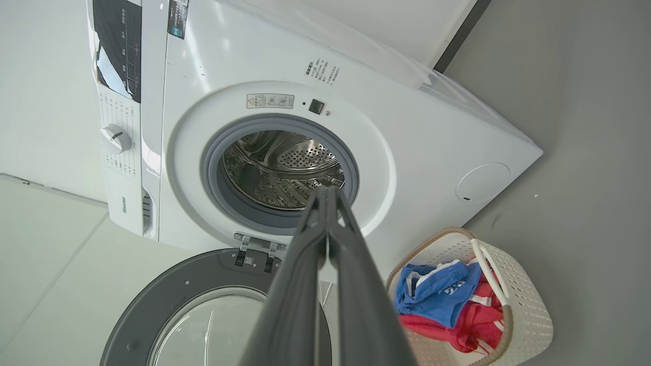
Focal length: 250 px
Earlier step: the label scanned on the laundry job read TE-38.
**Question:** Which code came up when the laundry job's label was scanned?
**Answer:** TE-38

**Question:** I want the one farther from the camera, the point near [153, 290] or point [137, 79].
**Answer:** The point near [153, 290].

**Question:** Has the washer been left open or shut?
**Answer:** Its round door is swung wide open.

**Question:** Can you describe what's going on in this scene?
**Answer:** A white front-loading washing machine appears tilted on its side in the view, with a basket of red and blue fabric items near it on a grey floor. A dark two-fingered gripper reaches into the picture from the bottom edge.

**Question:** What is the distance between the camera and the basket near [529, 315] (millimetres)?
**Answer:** Roughly 374 millimeters.

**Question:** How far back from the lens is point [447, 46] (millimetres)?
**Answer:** Roughly 895 millimeters.

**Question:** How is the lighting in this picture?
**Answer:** Fairly even, soft and slightly hazy

